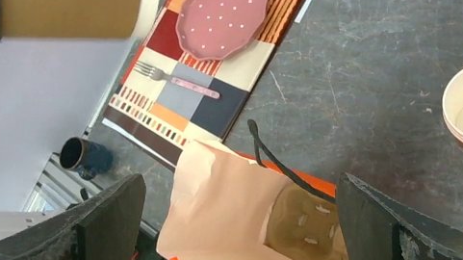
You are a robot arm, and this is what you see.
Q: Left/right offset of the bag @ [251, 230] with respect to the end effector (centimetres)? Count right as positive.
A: +1.2
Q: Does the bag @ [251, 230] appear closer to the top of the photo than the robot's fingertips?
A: no
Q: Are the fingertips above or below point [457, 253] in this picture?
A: above
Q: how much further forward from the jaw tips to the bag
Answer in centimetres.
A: 13.1
